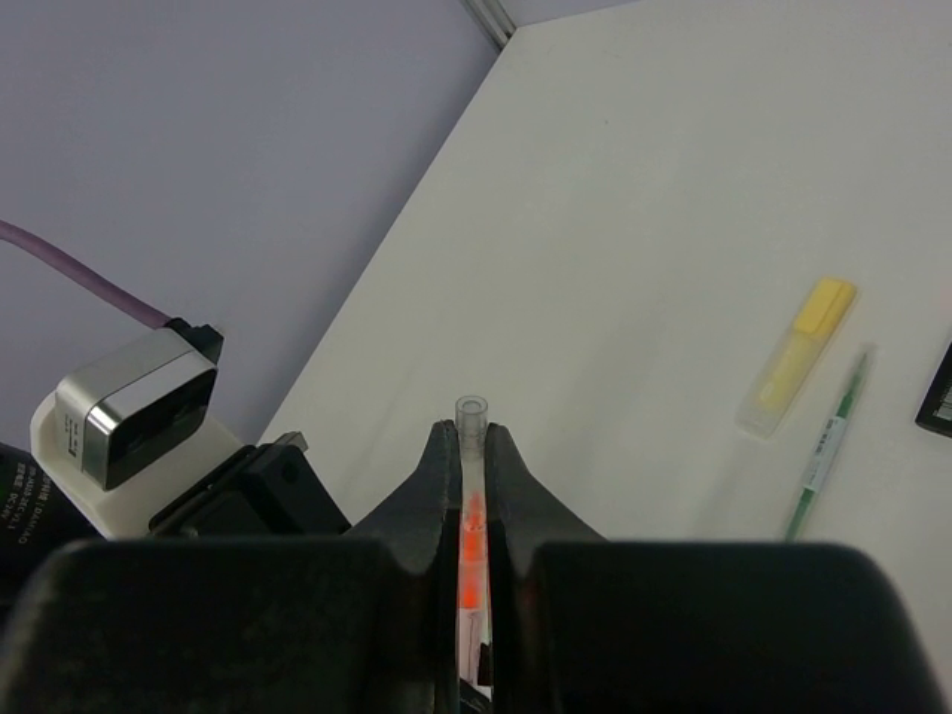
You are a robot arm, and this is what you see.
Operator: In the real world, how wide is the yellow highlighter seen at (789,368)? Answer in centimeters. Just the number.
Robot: 2.4
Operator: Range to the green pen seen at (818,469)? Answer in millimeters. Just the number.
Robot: 344
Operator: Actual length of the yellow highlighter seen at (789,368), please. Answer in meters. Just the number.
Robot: 0.116
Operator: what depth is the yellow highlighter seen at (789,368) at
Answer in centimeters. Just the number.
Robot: 37.5
